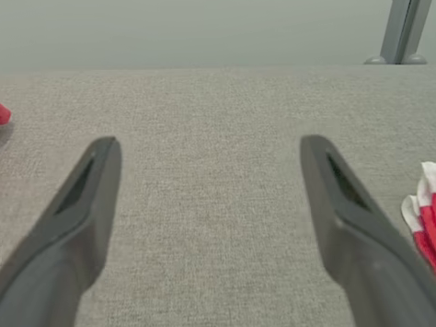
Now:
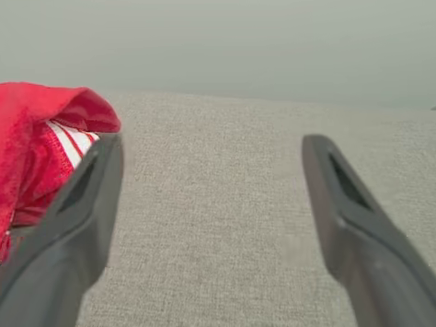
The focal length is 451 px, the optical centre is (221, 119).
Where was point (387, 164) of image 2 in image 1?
[312, 130]
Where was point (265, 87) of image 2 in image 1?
[193, 53]
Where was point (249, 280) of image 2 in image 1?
[154, 288]
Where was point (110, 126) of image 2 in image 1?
out of view
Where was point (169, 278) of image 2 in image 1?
hidden
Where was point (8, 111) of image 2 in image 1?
out of view
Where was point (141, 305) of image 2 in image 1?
out of view
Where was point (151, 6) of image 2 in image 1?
out of view
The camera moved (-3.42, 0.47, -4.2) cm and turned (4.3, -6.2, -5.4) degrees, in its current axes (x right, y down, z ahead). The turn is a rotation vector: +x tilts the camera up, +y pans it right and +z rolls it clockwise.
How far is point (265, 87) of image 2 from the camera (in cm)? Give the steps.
Same point in image 1: (193, 53)
Lens distortion: small
Corrected for the turn = (193, 53) rotated by (-4.3, 6.2, 5.4) degrees = (247, 87)
Parallax in x = 247 - 265 = -18 px
Pixels from centre = 247 - 221 = 26 px
Depth = (focal length * move right - pixels from centre * move ahead) / parallax = (451 * (-3.42) - 26 * (-4.2)) / (-18) = (-1542.42 - (-109.2)) / (-18) = -1433.22 / (-18) = 79.6 cm
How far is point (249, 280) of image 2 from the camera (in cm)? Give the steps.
Same point in image 1: (154, 288)
Lens distortion: small
Corrected for the turn = (154, 288) rotated by (-4.3, 6.2, 5.4) degrees = (184, 320)
Parallax in x = 184 - 249 = -65 px
Pixels from centre = 184 - 221 = -37 px
Depth = (focal length * move right - pixels from centre * move ahead) / parallax = (451 * (-3.42) - (-37) * (-4.2)) / (-65) = (-1542.42 - 155.4) / (-65) = -1697.82 / (-65) = 26.1 cm
